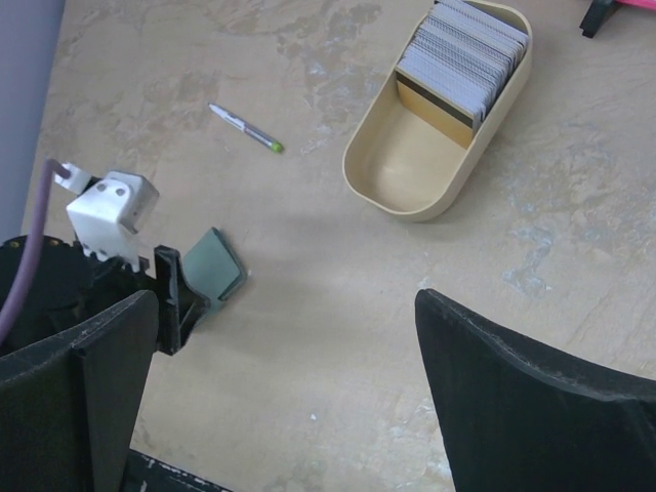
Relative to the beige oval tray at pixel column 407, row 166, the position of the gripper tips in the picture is lower.
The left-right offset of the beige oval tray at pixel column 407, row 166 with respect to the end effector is 11cm to the right.
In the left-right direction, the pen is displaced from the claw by 7cm to the left.
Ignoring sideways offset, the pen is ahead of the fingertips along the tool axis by 38cm.
